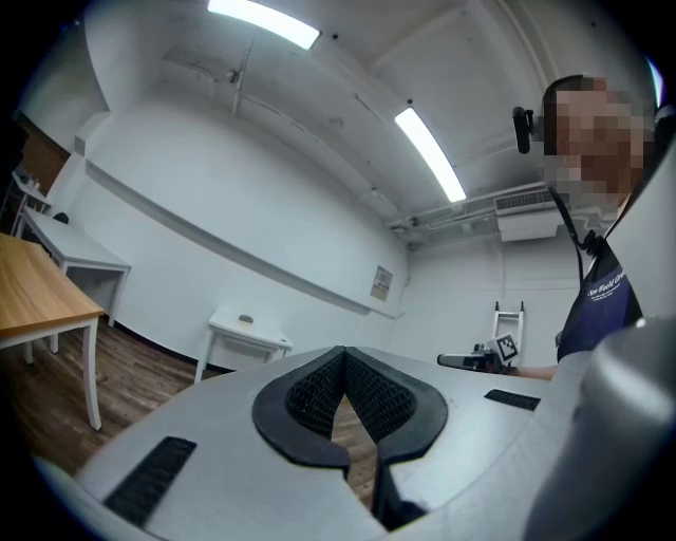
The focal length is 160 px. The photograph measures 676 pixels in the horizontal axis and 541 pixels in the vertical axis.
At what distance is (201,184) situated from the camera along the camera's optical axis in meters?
1.424

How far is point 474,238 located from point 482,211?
0.683m

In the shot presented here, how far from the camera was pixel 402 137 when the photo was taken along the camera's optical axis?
1.701 metres

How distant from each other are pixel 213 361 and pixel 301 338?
1.243 m

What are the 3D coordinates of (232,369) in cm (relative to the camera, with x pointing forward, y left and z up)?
(160.6, 137.9, -127.7)

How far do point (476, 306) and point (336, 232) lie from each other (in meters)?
2.653

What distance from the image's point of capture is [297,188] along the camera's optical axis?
7.063ft

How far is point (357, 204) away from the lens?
2801 millimetres

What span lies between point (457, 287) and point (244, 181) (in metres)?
3.785

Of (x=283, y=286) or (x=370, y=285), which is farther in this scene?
(x=370, y=285)

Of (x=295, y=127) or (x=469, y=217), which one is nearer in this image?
(x=295, y=127)

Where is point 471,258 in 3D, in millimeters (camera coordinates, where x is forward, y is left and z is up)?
(2495, -2437, 205)

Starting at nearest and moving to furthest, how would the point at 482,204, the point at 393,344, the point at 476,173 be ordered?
1. the point at 476,173
2. the point at 482,204
3. the point at 393,344

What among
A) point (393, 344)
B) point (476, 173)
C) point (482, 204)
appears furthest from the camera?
point (393, 344)

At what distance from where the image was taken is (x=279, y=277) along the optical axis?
2158 millimetres

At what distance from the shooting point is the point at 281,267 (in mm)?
2006

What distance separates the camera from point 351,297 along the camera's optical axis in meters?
2.613

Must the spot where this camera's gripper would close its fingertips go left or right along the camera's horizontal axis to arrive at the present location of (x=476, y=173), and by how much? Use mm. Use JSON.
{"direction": "right", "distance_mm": 2004}

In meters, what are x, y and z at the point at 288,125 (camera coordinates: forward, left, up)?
(1.736, 0.738, 2.038)

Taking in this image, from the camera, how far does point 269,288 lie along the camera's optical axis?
2072 mm

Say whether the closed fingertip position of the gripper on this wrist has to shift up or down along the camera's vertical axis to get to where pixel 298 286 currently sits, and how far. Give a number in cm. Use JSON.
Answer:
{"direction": "down", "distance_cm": 20.7}

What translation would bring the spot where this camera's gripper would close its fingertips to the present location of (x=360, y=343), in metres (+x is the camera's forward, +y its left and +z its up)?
(2.686, -0.355, -1.338)

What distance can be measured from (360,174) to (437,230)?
2128 mm

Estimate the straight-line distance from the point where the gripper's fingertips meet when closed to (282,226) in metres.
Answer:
2.171

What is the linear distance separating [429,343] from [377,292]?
1.359 meters

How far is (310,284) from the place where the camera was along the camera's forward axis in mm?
2411

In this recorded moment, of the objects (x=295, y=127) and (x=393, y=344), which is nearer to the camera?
(x=295, y=127)
